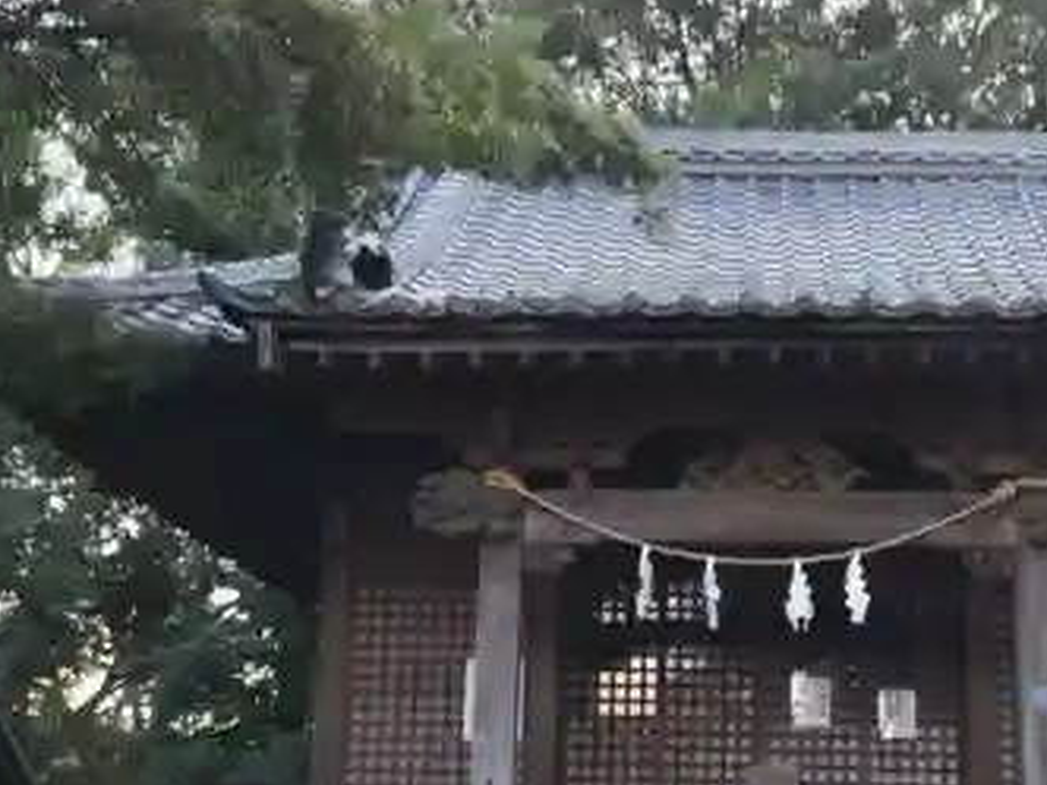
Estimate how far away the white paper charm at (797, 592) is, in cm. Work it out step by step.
Edge pixels: (799, 561), (799, 632)
True size ≈ 31.3 cm
Size in pixels = 632 − 561 = 71 px
Focal length ≈ 1750 px
Distance from the camera = focal length × true size ÷ size in pixels = 1750 × 31.3 ÷ 71 = 771.5 cm
